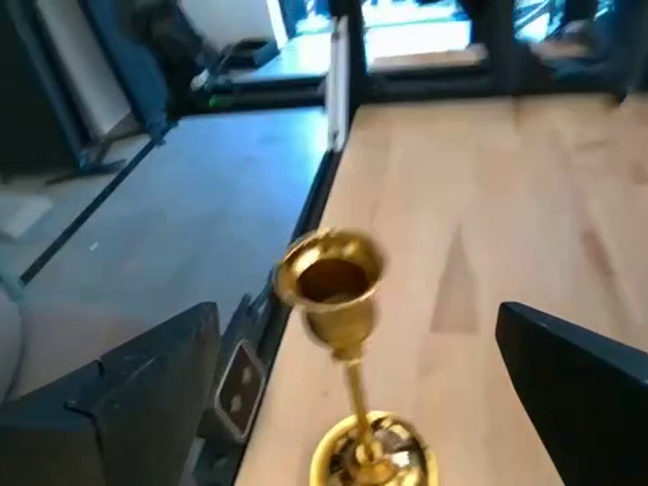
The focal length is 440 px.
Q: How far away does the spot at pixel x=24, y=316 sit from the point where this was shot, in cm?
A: 61.1 centimeters.
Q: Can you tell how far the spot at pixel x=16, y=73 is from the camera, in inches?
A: 80.3 inches.
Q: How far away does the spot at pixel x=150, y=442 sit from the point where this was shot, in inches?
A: 2.8 inches.
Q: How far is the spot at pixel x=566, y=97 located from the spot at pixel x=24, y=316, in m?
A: 0.762 meters.
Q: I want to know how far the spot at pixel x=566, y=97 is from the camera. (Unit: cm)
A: 50.0 centimeters.
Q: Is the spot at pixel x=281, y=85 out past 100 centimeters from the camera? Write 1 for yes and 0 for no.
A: 0
